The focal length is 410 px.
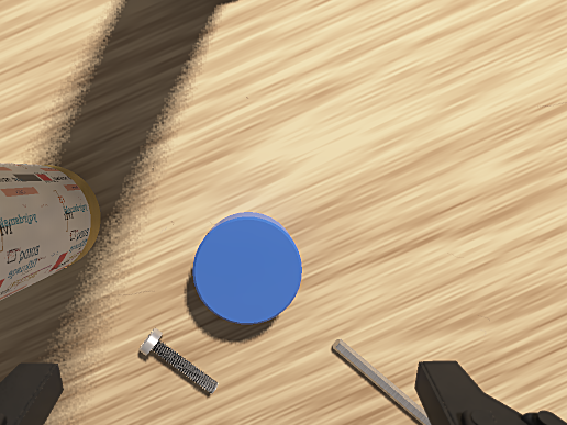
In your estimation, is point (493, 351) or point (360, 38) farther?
point (493, 351)

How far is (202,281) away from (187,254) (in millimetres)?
34

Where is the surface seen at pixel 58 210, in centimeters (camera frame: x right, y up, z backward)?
(-10.7, 0.1, -18.9)

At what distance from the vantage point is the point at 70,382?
0.248 m

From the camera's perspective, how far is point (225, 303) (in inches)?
8.67

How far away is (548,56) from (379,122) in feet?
0.363

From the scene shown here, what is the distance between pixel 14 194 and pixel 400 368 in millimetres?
233

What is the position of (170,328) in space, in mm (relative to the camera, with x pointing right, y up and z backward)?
(-69, -71, -249)

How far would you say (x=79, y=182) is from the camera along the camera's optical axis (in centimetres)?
22.8

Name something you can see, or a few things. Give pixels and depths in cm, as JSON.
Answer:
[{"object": "cylinder", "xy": [247, 268], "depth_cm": 21.9}, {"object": "bolt", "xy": [177, 360], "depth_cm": 24.1}]

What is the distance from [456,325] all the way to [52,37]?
300 mm

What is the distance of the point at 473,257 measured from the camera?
25.9 centimetres

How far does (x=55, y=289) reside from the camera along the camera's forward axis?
24.2cm

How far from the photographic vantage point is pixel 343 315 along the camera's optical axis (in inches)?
10.11

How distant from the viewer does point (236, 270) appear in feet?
0.718

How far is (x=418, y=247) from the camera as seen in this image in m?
0.256
